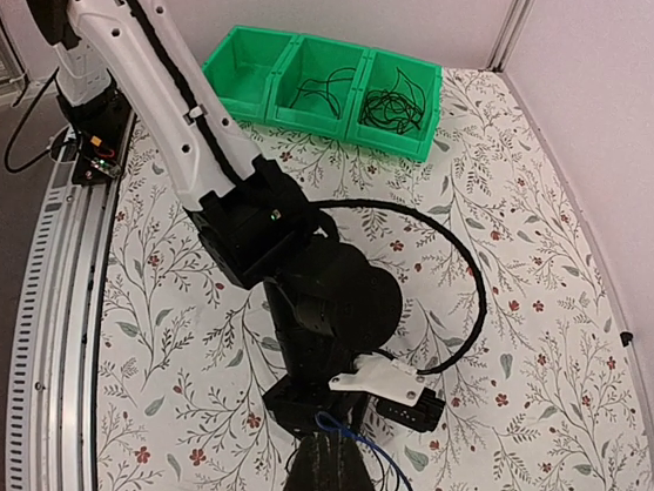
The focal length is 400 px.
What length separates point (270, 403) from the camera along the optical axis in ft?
1.072

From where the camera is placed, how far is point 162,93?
23.1cm

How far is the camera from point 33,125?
582mm

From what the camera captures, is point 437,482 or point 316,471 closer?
point 316,471

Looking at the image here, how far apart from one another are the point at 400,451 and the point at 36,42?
3.023 feet

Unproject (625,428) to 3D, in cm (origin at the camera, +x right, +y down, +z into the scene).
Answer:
(40.8, 24.8, 40.2)

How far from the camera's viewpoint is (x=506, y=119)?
2.181ft

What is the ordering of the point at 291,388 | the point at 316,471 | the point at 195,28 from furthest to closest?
1. the point at 195,28
2. the point at 291,388
3. the point at 316,471

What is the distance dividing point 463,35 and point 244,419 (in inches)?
31.43

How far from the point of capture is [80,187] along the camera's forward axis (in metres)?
0.519

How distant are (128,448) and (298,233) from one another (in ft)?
1.009

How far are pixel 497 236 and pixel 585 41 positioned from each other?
0.379 m

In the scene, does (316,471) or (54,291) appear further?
(54,291)

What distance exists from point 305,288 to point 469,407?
28.3cm

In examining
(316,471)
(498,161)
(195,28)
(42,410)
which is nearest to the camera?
(316,471)

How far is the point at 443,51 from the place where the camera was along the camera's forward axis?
2.496ft

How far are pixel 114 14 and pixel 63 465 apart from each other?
0.452 meters

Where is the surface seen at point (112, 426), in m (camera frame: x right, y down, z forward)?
(-0.240, 0.203, 0.372)

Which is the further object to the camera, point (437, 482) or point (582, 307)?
point (582, 307)

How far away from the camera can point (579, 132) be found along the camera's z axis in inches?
22.61

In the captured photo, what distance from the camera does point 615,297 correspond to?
0.502 meters

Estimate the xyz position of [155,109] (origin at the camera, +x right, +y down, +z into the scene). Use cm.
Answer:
(-11.1, -8.8, 23.4)

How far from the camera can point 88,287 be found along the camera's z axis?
1.482 feet
